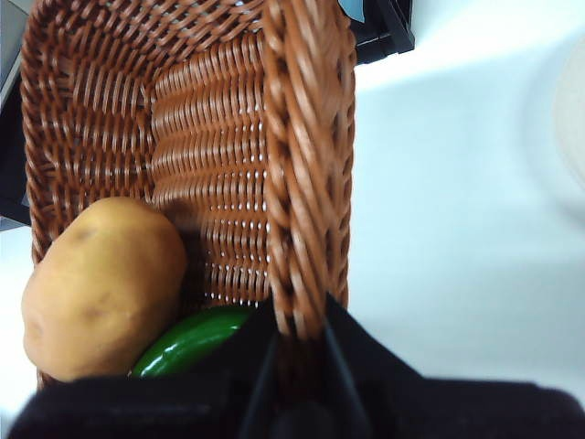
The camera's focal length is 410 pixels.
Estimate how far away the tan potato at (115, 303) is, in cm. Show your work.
Actual size ≈ 5.8 cm
Edges: (50, 247), (155, 338)
Size in the image = √((155 − 50)² + (338 − 247)²) = 139 px
Depth = focal length × actual size ÷ size in the image = 410 × 5.8 ÷ 139 = 17.1 cm
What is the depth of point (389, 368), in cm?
8.3
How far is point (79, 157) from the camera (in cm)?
22.1
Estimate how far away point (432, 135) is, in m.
0.370
